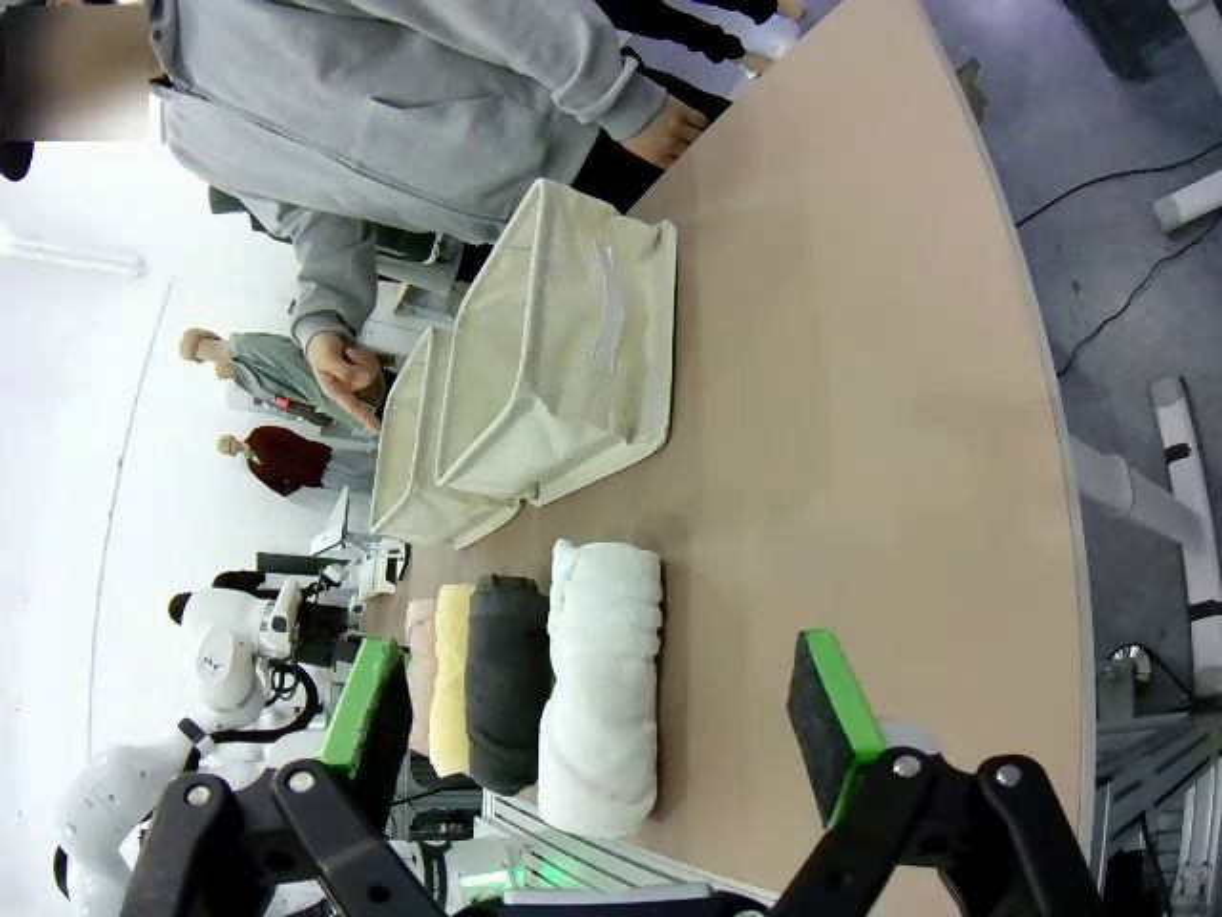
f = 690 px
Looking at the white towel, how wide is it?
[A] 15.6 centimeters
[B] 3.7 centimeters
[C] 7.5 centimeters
[C] 7.5 centimeters
